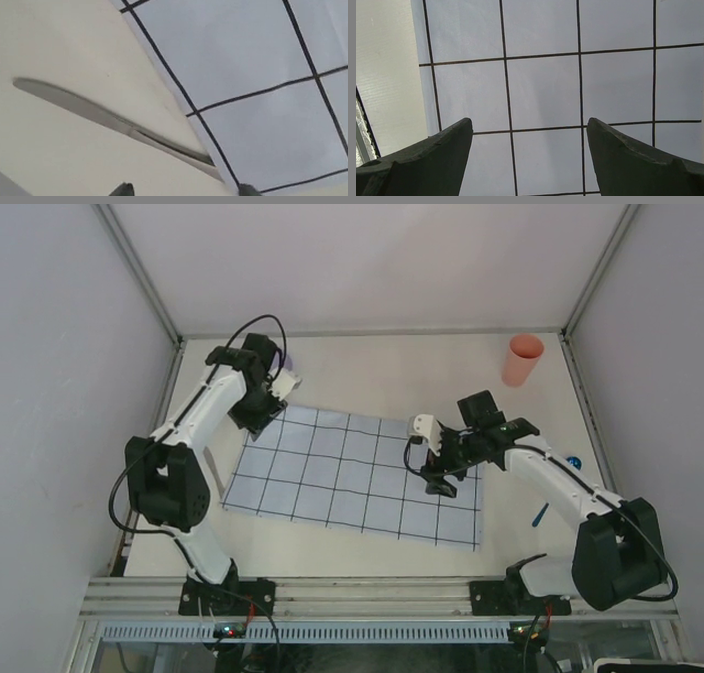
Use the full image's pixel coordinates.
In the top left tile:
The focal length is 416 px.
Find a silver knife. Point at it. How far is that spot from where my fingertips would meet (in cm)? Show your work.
Where the fingertips would meet: pixel (185, 193), depth ≈ 14.9 cm
Silver knife: pixel (115, 119), depth ≈ 30.8 cm
Ahead = object depth − fingertip depth = 30.8 − 14.9 = 15.9 cm
Right of the fingertips ≈ -5.4 cm
Down from the fingertips ≈ -3.5 cm
Total distance = √(ahead² + right² + down²) = √(15.9² + (-5.4)² + (-3.5)²) = 17.2 cm
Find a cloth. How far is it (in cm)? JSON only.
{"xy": [327, 23], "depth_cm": 22.4}
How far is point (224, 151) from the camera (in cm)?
30.9
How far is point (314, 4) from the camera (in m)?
0.219
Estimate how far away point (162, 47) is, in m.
0.258
